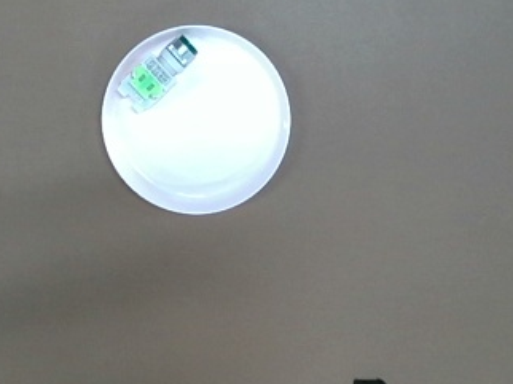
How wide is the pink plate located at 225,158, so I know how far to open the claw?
18.8 cm
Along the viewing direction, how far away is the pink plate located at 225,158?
61.9 cm
